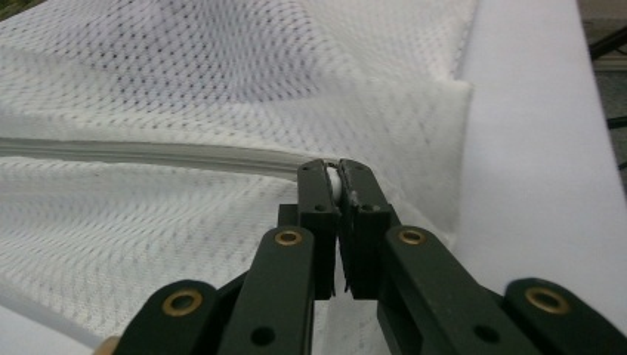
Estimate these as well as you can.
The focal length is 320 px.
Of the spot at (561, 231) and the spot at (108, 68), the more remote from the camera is the spot at (108, 68).
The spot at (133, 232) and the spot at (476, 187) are 18.0 centimetres apart.
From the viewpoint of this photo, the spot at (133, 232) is 16.9 centimetres away.
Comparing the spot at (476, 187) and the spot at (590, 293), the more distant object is the spot at (476, 187).
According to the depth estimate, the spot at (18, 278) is 16.8 centimetres from the camera.
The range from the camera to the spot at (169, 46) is 18.3 centimetres.
